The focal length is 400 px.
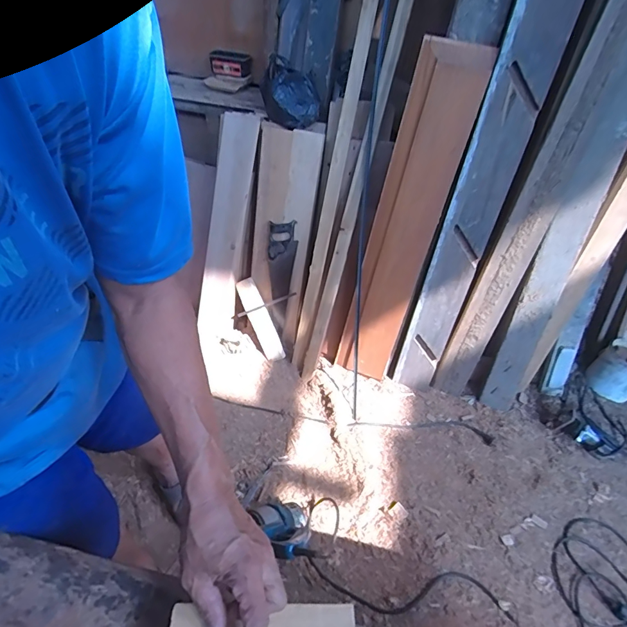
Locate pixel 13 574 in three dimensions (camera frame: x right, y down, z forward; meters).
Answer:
(-0.344, 0.299, 0.458)

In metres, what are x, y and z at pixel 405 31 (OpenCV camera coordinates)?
(0.242, -0.739, 1.046)

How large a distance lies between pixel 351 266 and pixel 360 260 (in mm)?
36

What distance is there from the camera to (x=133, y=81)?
25.3cm

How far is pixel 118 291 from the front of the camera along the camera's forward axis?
0.401m

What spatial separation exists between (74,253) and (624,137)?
3.596 ft

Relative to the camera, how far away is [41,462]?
49.7 centimetres

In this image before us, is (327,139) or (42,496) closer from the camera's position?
(42,496)

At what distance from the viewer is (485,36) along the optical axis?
0.876 metres

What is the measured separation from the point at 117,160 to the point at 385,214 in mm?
971

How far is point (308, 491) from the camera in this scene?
3.971 feet

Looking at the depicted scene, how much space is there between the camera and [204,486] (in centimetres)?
39.8

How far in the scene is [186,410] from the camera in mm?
407

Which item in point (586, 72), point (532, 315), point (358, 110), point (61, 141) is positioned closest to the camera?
point (61, 141)

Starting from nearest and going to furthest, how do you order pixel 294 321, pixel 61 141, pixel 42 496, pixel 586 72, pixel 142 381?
1. pixel 61 141
2. pixel 142 381
3. pixel 42 496
4. pixel 586 72
5. pixel 294 321

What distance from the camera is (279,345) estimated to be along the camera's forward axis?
4.952ft

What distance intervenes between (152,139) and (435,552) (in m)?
1.216

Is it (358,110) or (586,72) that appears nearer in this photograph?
(586,72)

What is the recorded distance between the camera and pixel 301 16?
119.0cm

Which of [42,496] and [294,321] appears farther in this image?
[294,321]

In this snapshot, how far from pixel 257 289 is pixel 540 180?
37.52 inches

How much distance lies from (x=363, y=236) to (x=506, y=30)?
1.942 feet

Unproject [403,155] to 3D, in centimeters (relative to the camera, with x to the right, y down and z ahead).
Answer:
(24.0, -42.2, 106.7)
